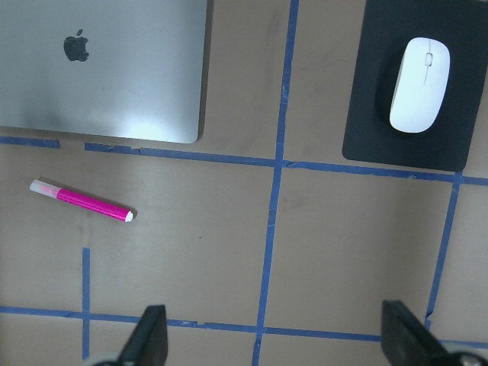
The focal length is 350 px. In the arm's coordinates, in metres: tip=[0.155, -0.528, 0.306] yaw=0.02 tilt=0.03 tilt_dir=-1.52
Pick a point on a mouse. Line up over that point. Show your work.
Mouse: pixel (422, 78)
Spot straight below the gripper: (255, 197)
Error right in the picture ≈ 0.201 m
Error up in the picture ≈ 0.147 m
Picture right, in the arm's axes = (cos(yaw), sin(yaw)) = (cos(0.02), sin(0.02)) = (1.000, 0.020)
Picture up, in the arm's axes = (-sin(yaw), cos(yaw)) = (-0.020, 1.000)
Move = error right × picture right + error up × picture up = 0.201 × (1.000, 0.020) + 0.147 × (-0.020, 1.000) = (0.198, 0.151) m
Goal = tip + move = (0.155, -0.528) + (0.198, 0.151) = (0.353, -0.377) m
Distance to move = √(0.198² + 0.151²) = 0.249 m
Lined up before moving (within 0.02 m)? 0.249 ≥ 0.02, so no
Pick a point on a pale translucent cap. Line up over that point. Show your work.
Pale translucent cap: pixel (48, 190)
Spot straight below the gripper: (255, 197)
Error right in the picture ≈ -0.268 m
Error up in the picture ≈ 0.017 m
Picture right, in the arm's axes = (cos(yaw), sin(yaw)) = (cos(0.02), sin(0.02)) = (1.000, 0.020)
Picture up, in the arm's axes = (-sin(yaw), cos(yaw)) = (-0.020, 1.000)
Move = error right × picture right + error up × picture up = -0.268 × (1.000, 0.020) + 0.017 × (-0.020, 1.000) = (-0.268, 0.012) m
Goal = tip + move = (0.155, -0.528) + (-0.268, 0.012) = (-0.113, -0.516) m
Distance to move = √((-0.268)² + 0.012²) = 0.268 m
Lined up before moving (within 0.02 m)? 0.268 ≥ 0.02, so no
